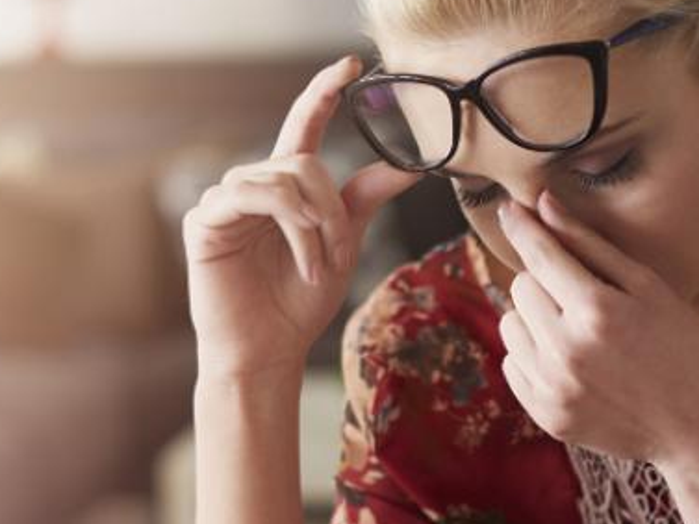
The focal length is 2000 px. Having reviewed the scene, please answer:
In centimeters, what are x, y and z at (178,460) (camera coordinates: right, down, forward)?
(-24, 28, 284)

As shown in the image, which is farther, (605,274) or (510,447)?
(510,447)

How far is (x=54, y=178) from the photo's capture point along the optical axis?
442cm

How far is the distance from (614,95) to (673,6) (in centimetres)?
7

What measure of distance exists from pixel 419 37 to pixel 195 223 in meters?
0.15

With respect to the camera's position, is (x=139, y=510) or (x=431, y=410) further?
(x=139, y=510)

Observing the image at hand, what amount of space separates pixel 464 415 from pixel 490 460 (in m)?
0.03

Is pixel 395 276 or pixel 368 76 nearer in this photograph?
pixel 368 76

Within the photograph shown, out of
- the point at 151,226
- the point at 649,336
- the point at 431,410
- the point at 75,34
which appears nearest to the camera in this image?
the point at 649,336

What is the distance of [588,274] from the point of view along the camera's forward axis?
0.95 m

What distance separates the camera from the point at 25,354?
13.5 ft

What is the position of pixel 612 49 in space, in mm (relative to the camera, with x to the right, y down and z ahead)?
(131, -106, 993)

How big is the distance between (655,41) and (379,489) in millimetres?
316

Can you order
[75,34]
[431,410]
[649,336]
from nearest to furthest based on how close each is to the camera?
[649,336], [431,410], [75,34]

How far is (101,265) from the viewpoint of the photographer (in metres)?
4.35

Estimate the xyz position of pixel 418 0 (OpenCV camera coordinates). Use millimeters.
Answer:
(35, -132, 1017)

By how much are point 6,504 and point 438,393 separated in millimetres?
2173

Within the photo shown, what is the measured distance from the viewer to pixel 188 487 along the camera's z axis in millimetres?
2785

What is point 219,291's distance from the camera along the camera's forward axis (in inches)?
40.3

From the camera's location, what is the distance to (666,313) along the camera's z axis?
3.11 ft

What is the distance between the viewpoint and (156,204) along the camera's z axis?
14.6 feet

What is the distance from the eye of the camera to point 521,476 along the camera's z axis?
3.87 feet

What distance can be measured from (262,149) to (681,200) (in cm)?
391
